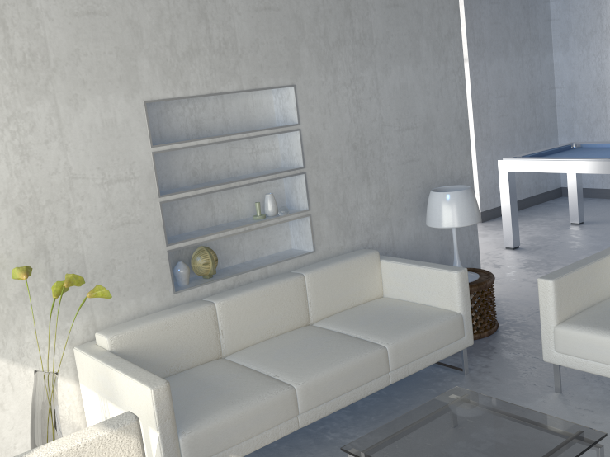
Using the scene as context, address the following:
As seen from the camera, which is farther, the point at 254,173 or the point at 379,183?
the point at 379,183

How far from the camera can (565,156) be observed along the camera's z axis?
640 cm

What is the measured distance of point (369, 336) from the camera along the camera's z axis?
3.73 meters

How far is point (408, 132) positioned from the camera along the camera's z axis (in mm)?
4747

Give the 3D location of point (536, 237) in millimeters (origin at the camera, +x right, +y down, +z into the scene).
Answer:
(2214, 83, 6890)

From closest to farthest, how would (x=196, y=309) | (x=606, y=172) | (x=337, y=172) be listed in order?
(x=196, y=309)
(x=337, y=172)
(x=606, y=172)

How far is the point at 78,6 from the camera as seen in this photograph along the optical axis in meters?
3.38

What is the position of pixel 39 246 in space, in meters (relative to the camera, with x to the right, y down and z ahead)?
(-1.19, 0.08, 3.37)

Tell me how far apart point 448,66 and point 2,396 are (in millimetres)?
3368

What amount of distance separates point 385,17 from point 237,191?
146cm

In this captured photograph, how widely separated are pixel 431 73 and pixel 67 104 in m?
2.46

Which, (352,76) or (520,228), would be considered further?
(520,228)

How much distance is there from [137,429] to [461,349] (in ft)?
6.46

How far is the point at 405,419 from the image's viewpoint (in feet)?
10.4

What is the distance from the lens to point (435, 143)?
4915 mm

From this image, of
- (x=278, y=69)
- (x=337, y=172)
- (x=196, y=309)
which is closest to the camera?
(x=196, y=309)

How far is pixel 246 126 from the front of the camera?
4.24 m

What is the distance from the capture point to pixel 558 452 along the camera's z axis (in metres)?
2.75

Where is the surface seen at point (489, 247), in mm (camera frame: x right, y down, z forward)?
(1720, 173, 6739)

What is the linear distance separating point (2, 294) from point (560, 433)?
243 centimetres

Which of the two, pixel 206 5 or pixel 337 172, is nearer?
pixel 206 5

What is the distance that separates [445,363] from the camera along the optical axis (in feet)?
13.8

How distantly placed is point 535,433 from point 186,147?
2.15 m
